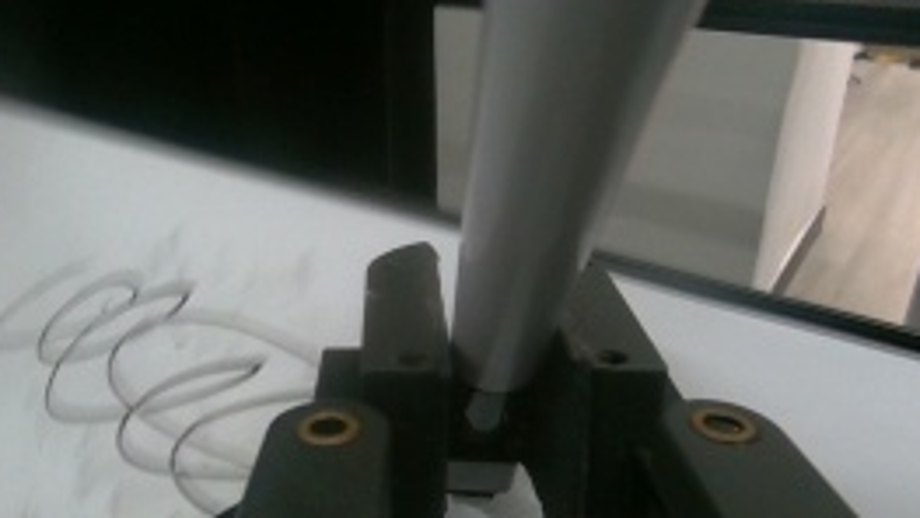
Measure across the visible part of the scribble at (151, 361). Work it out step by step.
Physical size ~ 3.3 cm
Edge pixels: (113, 422), (199, 286)
Size in pixels = sqrt((199 - 113)**2 + (422 - 286)**2) = 161 px
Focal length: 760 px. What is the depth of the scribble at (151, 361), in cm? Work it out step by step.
Depth = focal length * physical size / size in pixels = 760 * 3.3 / 161 = 15.6 cm
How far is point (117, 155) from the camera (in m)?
0.195
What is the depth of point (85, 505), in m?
0.149
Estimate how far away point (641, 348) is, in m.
0.078
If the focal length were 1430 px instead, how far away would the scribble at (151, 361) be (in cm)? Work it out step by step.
Depth = focal length * physical size / size in pixels = 1430 * 3.3 / 161 = 29.3 cm
